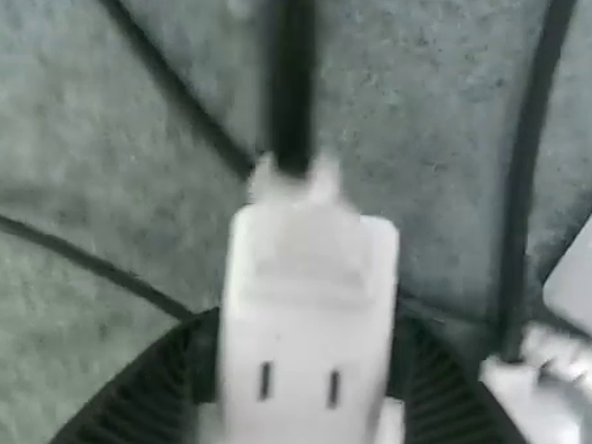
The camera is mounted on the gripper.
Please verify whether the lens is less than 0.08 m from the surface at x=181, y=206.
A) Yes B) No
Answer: B)
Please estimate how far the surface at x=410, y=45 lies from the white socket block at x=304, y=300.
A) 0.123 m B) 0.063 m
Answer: B)
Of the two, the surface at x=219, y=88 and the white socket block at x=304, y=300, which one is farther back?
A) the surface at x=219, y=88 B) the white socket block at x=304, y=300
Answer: A)
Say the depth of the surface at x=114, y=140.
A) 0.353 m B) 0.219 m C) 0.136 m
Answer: C)
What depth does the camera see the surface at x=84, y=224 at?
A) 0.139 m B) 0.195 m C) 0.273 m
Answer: A)
